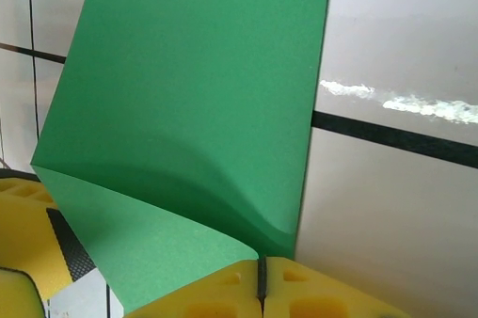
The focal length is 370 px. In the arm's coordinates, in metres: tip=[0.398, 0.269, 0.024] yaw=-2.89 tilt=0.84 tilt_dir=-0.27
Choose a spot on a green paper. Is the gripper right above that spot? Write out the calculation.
Green paper: at (181, 113)
Going straight down, the gripper lands at: (290, 267)
Error right in the image: about -0.040 m
Error up in the image: about 0.042 m
Image right, in the arm's axes = (cos(yaw), sin(yaw)) = (cos(-2.89), sin(-2.89)) = (-0.969, -0.249)
Image up, in the arm's axes = (-sin(yaw), cos(yaw)) = (0.249, -0.969)
Move = error right * image right + error up * image up = -0.040 * (-0.969, -0.249) + 0.042 * (0.249, -0.969) = (0.049, -0.031) m
Target = tip + move = (0.398, 0.269) + (0.049, -0.031) = (0.447, 0.238) m
Length of the move = sqrt(0.049^2 + (-0.031)^2) = 0.058 m
Lined up (within 0.02 m)? 0.058 >= 0.02, so no
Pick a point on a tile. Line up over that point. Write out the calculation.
Tile: at (448, 242)
Going straight down, the gripper lands at: (290, 267)
Error right in the image: about 0.039 m
Error up in the image: about 0.016 m
Image right, in the arm's axes = (cos(yaw), sin(yaw)) = (cos(-2.89), sin(-2.89)) = (-0.969, -0.249)
Image up, in the arm's axes = (-sin(yaw), cos(yaw)) = (0.249, -0.969)
Move = error right * image right + error up * image up = 0.039 * (-0.969, -0.249) + 0.016 * (0.249, -0.969) = (-0.034, -0.025) m
Target = tip + move = (0.398, 0.269) + (-0.034, -0.025) = (0.364, 0.244) m
Length of the move = sqrt((-0.034)^2 + (-0.025)^2) = 0.042 m
Lined up already (within 0.02 m)? 0.042 >= 0.02, so no
